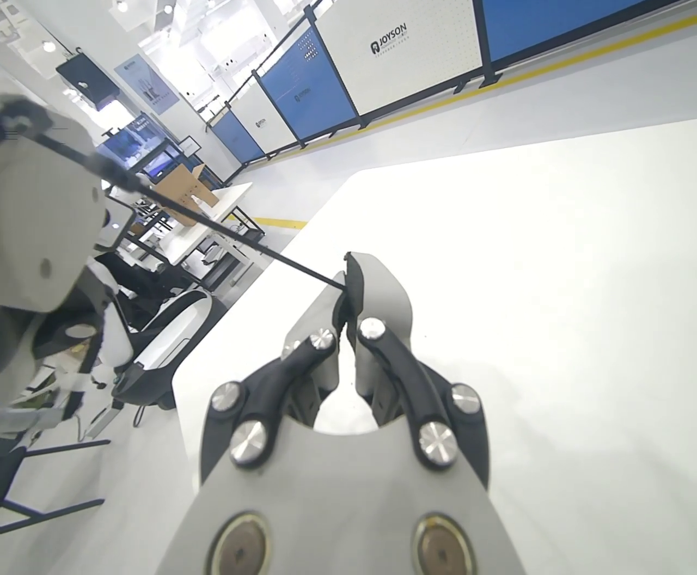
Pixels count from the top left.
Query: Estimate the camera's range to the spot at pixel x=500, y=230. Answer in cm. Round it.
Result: About 28 cm
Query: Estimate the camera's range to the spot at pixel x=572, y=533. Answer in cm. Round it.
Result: About 13 cm
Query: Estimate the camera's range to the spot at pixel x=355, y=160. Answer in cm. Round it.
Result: About 234 cm
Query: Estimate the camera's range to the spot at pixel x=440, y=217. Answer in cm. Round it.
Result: About 34 cm
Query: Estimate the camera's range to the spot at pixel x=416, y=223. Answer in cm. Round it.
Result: About 36 cm
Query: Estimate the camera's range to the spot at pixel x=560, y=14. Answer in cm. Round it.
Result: About 153 cm
